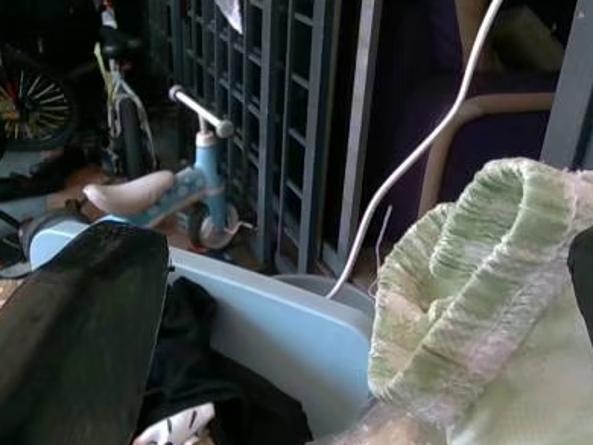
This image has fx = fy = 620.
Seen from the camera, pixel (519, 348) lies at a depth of 13.0 cm.
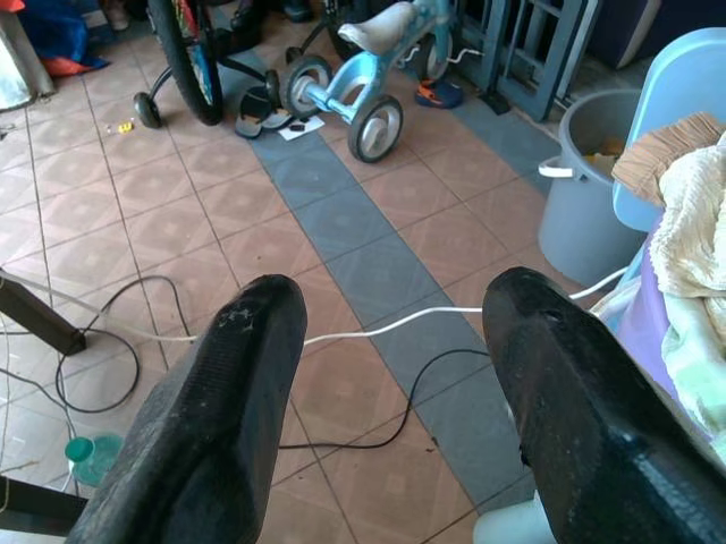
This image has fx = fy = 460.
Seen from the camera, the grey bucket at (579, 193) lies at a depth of 82.6 cm.
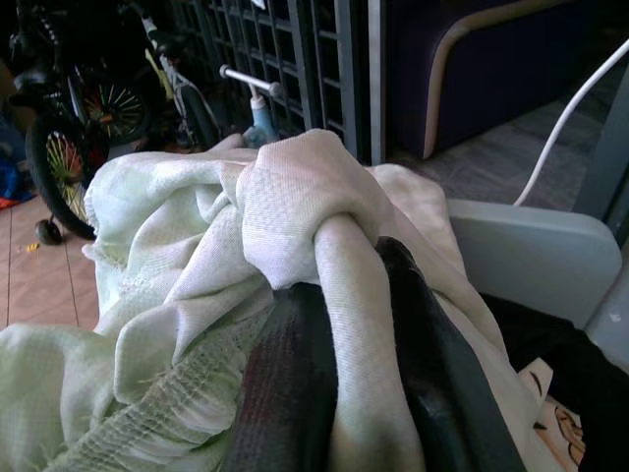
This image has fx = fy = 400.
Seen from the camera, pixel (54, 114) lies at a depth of 124.1 cm.
